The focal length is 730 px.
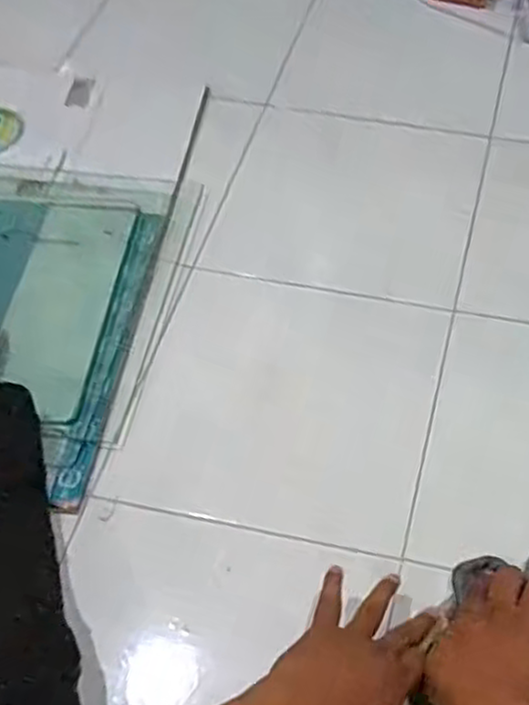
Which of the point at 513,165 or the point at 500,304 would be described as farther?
the point at 513,165

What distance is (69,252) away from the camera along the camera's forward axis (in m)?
0.848

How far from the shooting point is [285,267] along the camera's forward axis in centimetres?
84.1

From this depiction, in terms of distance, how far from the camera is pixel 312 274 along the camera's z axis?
833 mm

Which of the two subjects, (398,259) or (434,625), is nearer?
(434,625)

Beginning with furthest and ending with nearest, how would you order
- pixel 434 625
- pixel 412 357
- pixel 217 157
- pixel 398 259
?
pixel 217 157, pixel 398 259, pixel 412 357, pixel 434 625

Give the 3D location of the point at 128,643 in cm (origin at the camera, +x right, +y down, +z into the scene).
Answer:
(-11.5, 24.3, 59.4)

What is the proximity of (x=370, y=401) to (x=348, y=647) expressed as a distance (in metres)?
0.299

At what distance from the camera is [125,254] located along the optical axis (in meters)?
0.846

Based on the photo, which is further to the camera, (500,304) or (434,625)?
(500,304)

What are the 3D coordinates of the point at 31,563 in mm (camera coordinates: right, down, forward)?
(-201, 185, 642)

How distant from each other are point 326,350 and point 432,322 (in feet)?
0.375

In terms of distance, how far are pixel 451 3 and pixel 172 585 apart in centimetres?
89.5

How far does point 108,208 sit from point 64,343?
19.1 cm

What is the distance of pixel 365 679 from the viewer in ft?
1.509

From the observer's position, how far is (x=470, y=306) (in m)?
0.797

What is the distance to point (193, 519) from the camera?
65.4 centimetres

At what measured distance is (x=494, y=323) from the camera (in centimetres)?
79.4

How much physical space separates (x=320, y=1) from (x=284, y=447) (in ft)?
2.293

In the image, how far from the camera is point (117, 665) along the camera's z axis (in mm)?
582

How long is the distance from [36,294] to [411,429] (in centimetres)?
41.3

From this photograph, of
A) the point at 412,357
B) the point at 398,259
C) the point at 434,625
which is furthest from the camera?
the point at 398,259

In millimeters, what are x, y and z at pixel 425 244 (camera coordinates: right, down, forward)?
(186, -120, 849)
